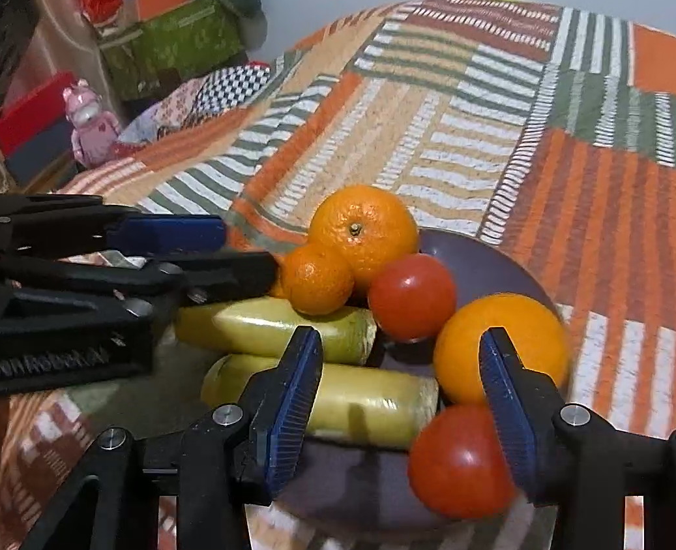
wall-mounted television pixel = Not in the image.
big orange visible = YES.
large orange (x, y) = column 364, row 229
